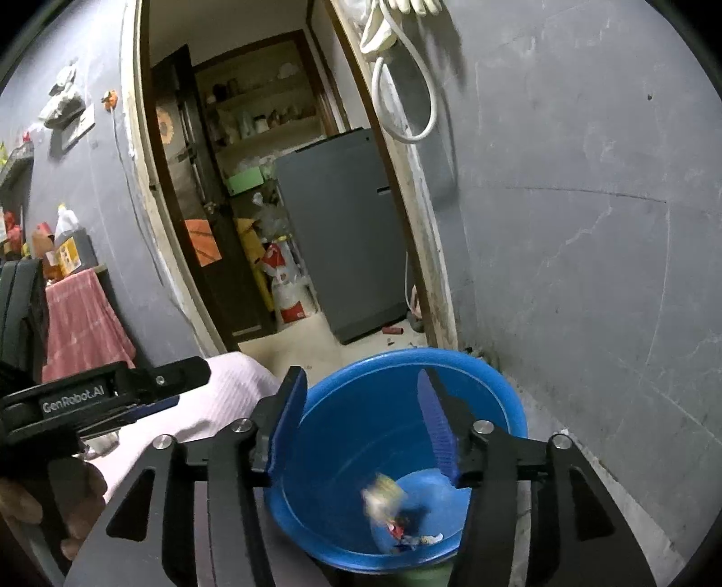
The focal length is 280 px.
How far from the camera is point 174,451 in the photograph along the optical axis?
2.36 inches

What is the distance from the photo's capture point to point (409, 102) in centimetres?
60.6

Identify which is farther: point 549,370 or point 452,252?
point 452,252

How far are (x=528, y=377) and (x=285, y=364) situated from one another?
3.373 ft

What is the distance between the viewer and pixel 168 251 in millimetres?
631

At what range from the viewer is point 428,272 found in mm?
828

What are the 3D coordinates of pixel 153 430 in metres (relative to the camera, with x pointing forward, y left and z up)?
(0.193, 0.198, -0.125)

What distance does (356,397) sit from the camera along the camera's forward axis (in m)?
0.363

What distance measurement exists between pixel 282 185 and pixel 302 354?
77.0 centimetres

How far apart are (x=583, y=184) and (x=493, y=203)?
0.922ft

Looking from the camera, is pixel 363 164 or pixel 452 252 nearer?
pixel 452 252

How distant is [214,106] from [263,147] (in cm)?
53.8

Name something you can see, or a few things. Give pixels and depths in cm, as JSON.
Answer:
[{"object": "grey wall", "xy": [587, 226], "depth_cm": 33.7}, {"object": "dark grey appliance", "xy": [339, 226], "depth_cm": 106.5}, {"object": "white hose", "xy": [406, 90], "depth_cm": 59.1}]

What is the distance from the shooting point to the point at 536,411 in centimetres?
62.0

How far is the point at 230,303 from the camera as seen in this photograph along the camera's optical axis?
1514mm

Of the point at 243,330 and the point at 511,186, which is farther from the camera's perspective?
the point at 243,330

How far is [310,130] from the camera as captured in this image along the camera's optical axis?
1693 millimetres

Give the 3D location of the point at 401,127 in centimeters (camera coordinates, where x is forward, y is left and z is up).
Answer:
(65.1, -11.9, 47.8)
